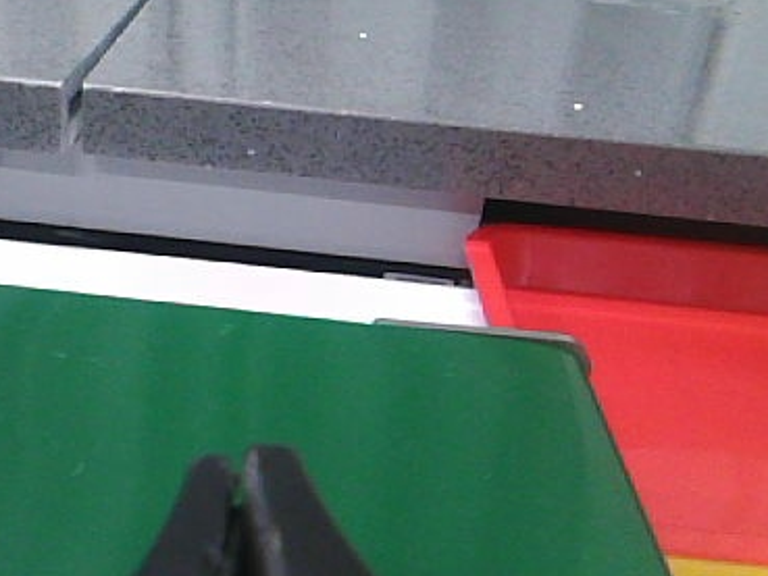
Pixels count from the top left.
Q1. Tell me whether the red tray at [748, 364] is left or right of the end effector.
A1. Right.

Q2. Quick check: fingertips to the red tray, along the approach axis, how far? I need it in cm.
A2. 34.2 centimetres.

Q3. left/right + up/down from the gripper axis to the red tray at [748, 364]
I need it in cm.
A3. Right: 24.5 centimetres; down: 15.2 centimetres.

